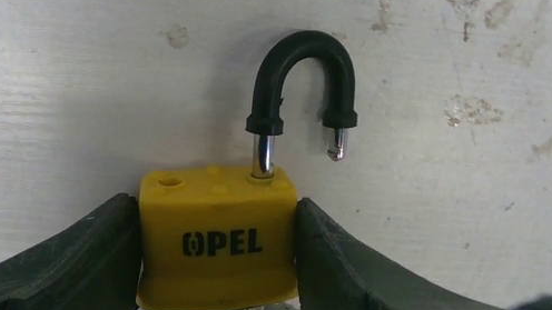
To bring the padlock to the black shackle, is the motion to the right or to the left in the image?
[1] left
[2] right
[2]
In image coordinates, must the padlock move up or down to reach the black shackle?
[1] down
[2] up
[2]
